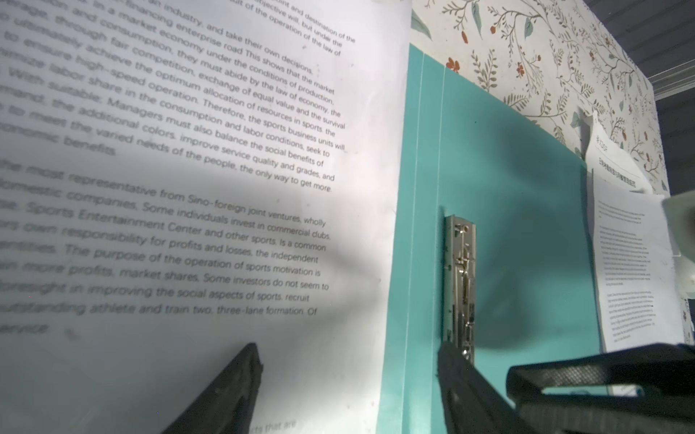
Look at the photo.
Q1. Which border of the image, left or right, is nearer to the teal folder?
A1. right

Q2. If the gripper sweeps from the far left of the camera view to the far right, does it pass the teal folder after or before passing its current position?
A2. after

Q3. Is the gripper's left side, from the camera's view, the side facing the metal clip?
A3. no

